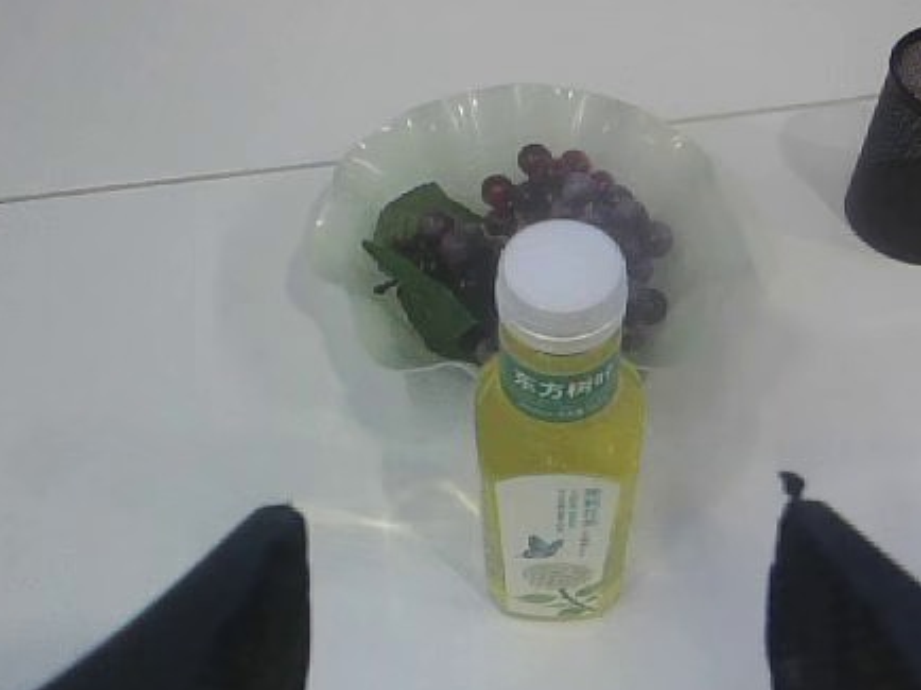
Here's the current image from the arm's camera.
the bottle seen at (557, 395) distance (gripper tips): 21.4 centimeters.
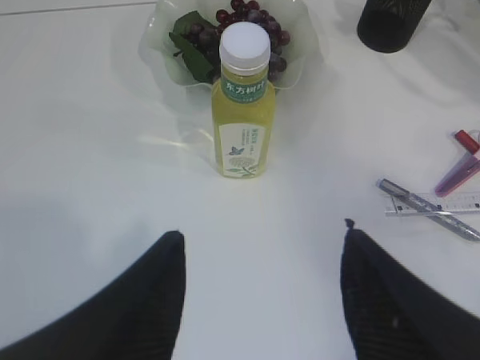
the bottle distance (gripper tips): 23.1 centimeters.
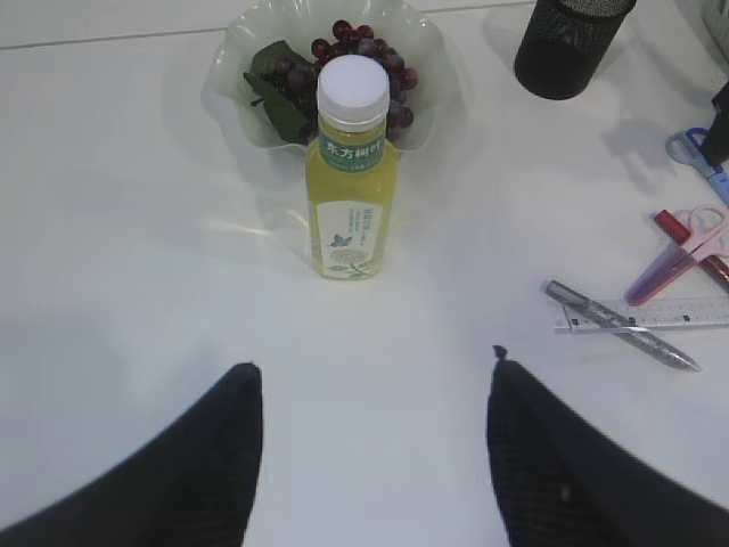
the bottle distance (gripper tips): 23.1 centimeters.
